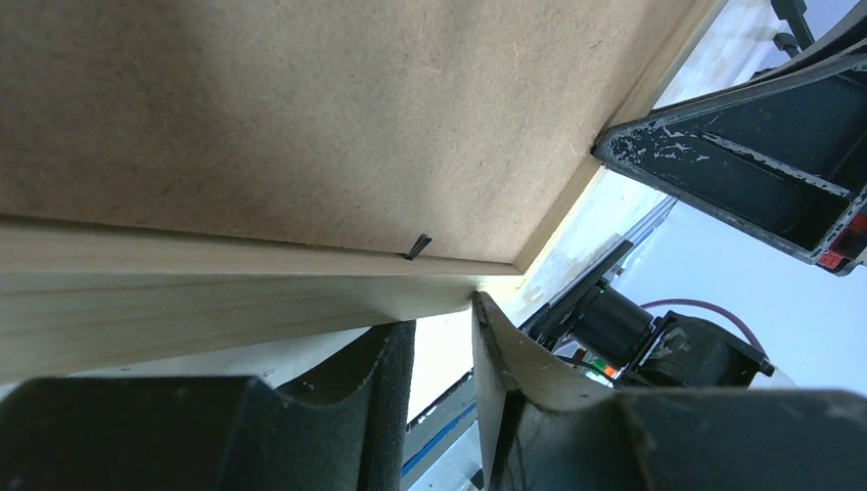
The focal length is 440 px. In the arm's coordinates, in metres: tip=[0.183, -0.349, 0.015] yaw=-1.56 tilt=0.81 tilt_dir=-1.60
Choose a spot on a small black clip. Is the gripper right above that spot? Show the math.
Small black clip: at (425, 239)
Where the gripper would land: (440, 303)
Error right in the picture: about -0.006 m
Error up in the picture: about 0.038 m
Picture right, in the arm's axes = (cos(yaw), sin(yaw)) = (cos(-1.56), sin(-1.56)) = (0.011, -1.000)
Picture up, in the arm's axes = (-sin(yaw), cos(yaw)) = (1.000, 0.011)
Move = error right * picture right + error up * picture up = -0.006 * (0.011, -1.000) + 0.038 * (1.000, 0.011) = (0.038, 0.006) m
New position = tip + move = (0.183, -0.349) + (0.038, 0.006) = (0.221, -0.343) m
Distance to move = sqrt(0.038^2 + 0.006^2) = 0.038 m
Lined up (within 0.02 m)? 0.038 >= 0.02, so no
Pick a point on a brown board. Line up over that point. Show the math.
Brown board: at (341, 123)
Where the gripper would land: (440, 303)
Error right in the picture: about -0.023 m
Error up in the picture: about 0.084 m
Picture right, in the arm's axes = (cos(yaw), sin(yaw)) = (cos(-1.56), sin(-1.56)) = (0.011, -1.000)
Picture up, in the arm's axes = (-sin(yaw), cos(yaw)) = (1.000, 0.011)
Move = error right * picture right + error up * picture up = -0.023 * (0.011, -1.000) + 0.084 * (1.000, 0.011) = (0.084, 0.024) m
New position = tip + move = (0.183, -0.349) + (0.084, 0.024) = (0.267, -0.325) m
Distance to move = sqrt(0.084^2 + 0.024^2) = 0.087 m
Already lined up (within 0.02 m)? 0.087 >= 0.02, so no
